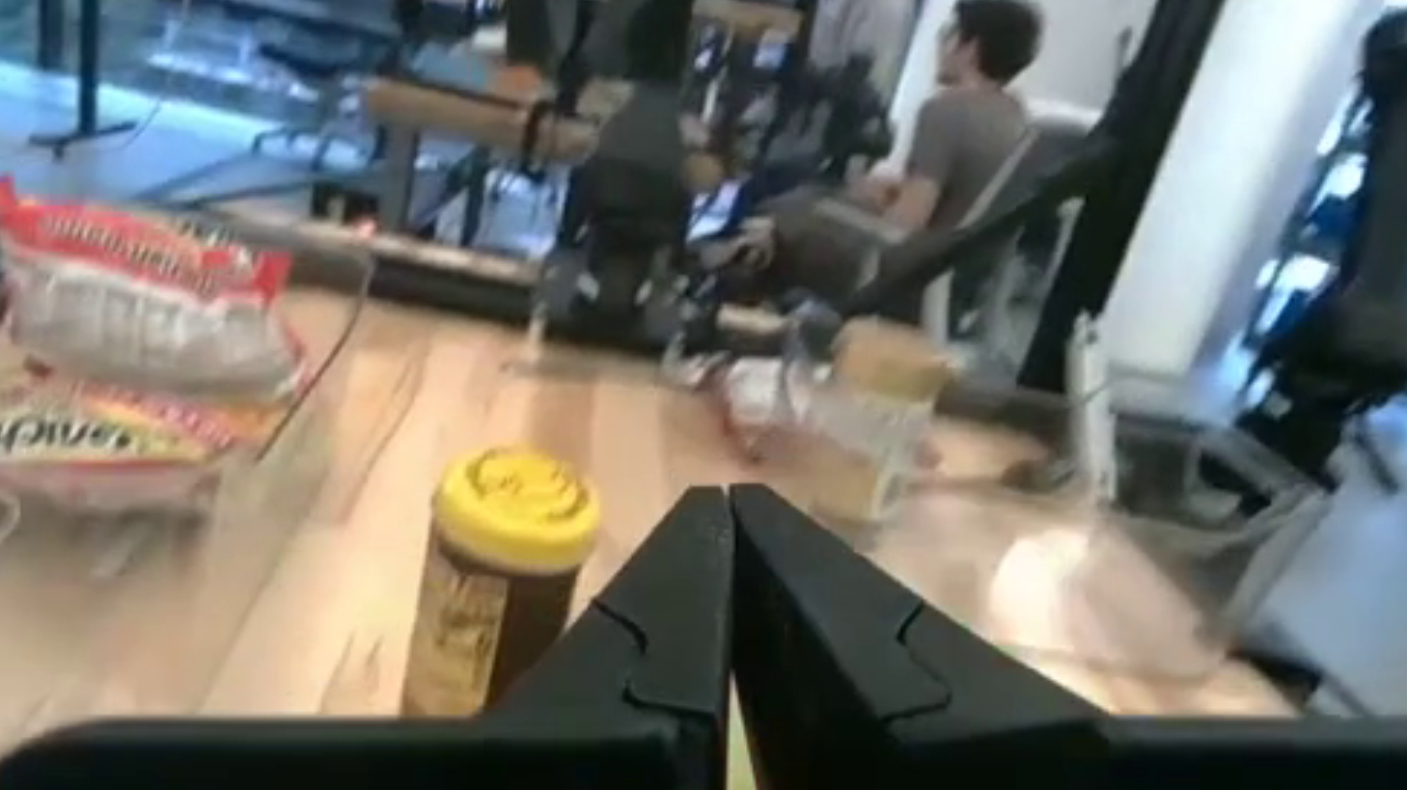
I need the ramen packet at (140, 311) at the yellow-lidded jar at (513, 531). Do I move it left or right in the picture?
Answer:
right
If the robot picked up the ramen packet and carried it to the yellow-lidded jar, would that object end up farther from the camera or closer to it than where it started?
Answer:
closer
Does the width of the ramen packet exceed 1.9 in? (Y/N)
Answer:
Y.
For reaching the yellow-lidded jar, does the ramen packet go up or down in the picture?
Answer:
down
